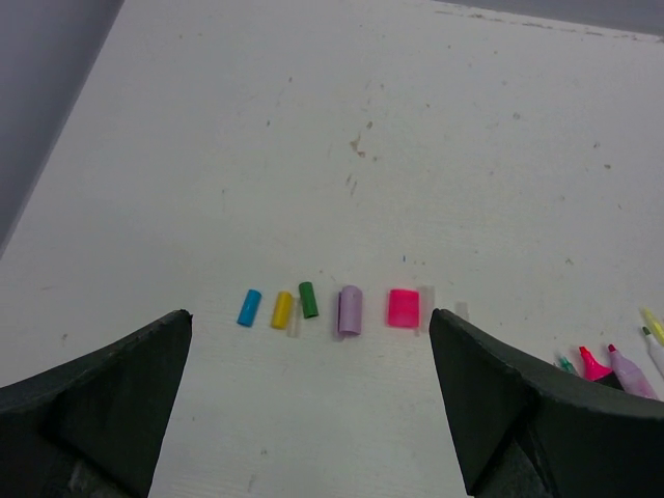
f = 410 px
### What's the remaining forward stroke to the lilac cap near <349, 326>?
About 9cm along the axis.

### How much reach is still needed along the approach axis to get level with the fat lilac pen near <630, 376>?
6cm.

### Quick one: fingertip distance to the pink cap near <405, 300>?
That's about 21cm.

### How far is the yellow cap near <284, 300> beyond where the jaws currently end, along the gripper axis?
Around 12cm to go.

### How far to the left or right of where the gripper is pointing is the fat lilac pen near <630, 376>?
25cm right or so.

### how much left or right till im lined up with the yellow cap near <284, 300>
Estimate: 4cm left.

